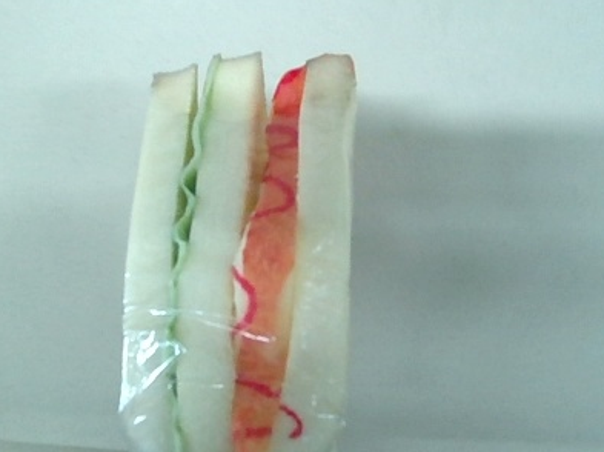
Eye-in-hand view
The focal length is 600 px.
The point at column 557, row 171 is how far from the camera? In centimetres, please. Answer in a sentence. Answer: The camera is 23.2 cm from the point at column 557, row 171.
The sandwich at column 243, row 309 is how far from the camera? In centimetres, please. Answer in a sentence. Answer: The depth is 11.2 cm.
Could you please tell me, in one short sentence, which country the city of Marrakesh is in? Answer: Marrakesh is in Morocco.
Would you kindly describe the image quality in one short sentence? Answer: The image is slightly soft and grainy, with a cool, pale tint.
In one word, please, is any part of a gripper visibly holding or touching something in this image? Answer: No
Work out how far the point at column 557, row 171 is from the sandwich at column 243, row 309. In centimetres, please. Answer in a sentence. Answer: My estimate is 16.6 cm.
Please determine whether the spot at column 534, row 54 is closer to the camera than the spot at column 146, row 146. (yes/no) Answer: no
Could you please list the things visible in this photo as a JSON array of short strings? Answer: ["toy-like sandwich in clear plastic wrap", "plain pale surface"]
